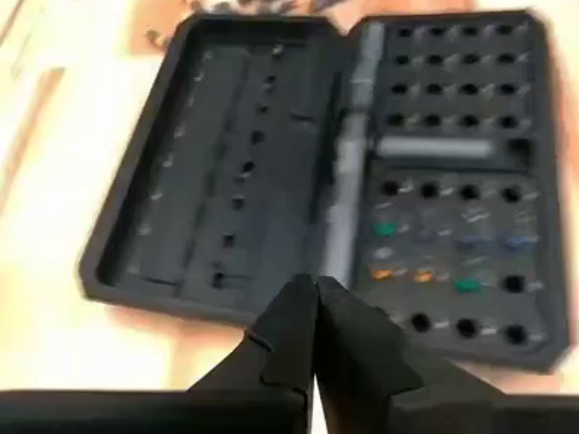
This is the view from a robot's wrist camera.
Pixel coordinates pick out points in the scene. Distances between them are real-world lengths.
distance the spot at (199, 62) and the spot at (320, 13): 3.1 inches
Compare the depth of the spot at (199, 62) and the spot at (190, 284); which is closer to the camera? the spot at (190, 284)
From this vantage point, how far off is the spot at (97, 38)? 11.6 inches
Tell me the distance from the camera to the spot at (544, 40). 9.0 inches
